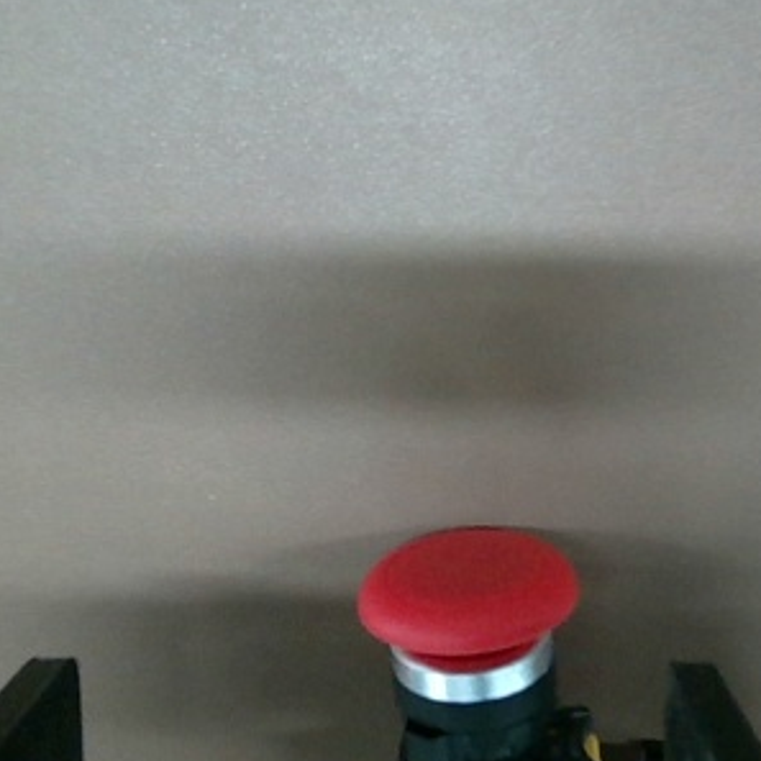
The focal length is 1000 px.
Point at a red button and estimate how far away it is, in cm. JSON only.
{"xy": [462, 598], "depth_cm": 16.9}
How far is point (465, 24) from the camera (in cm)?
18.1
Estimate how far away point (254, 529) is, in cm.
19.3
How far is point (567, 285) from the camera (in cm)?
18.6
